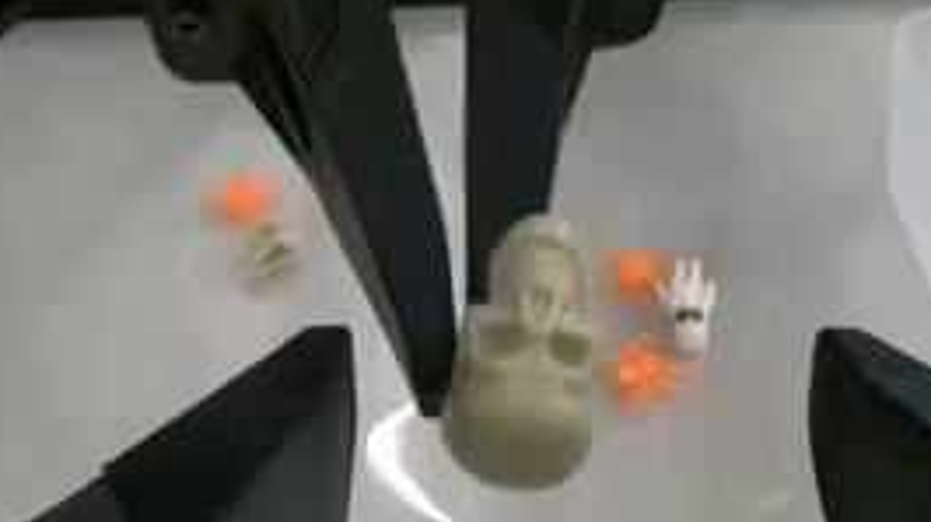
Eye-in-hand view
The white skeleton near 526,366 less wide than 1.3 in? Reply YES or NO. YES
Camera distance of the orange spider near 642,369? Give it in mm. 374
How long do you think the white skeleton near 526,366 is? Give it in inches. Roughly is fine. 1
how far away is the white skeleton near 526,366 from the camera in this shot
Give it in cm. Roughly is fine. 10
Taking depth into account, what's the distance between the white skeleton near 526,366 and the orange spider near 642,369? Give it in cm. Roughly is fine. 28
